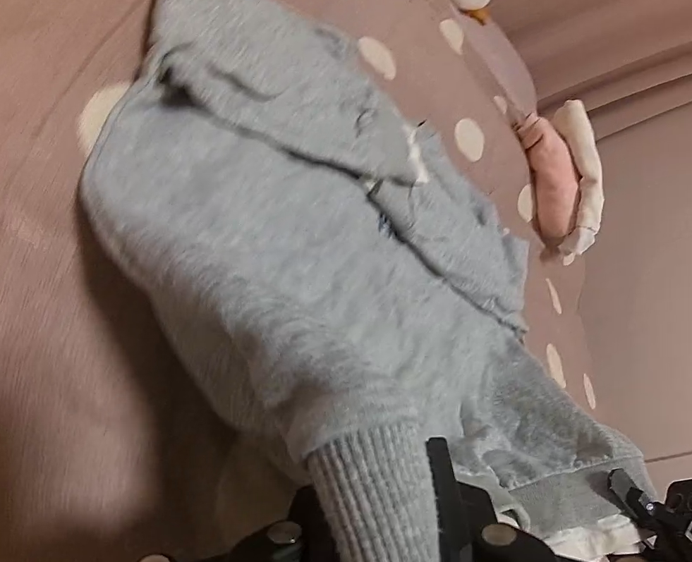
Operator: Tell me the depth offset from pixel 159,7 to pixel 401,92. No need to be exact.
Robot: 29 centimetres
Operator: In this image, which is closer: pixel 308,264 or pixel 425,87?
Robot: pixel 308,264
Operator: Quick one: depth of pixel 119,27? No need to be exact.
Robot: 19 centimetres
Operator: How far into the scene is pixel 637,368, counting from the camera? No need to be exact.
Robot: 101 centimetres
Operator: What's the depth of pixel 675,391 in this frame? No need to be exact.
Robot: 90 centimetres
Operator: I need the actual distance from pixel 637,368 to pixel 675,391, not the on-screen one. No need to be exact.
Robot: 14 centimetres
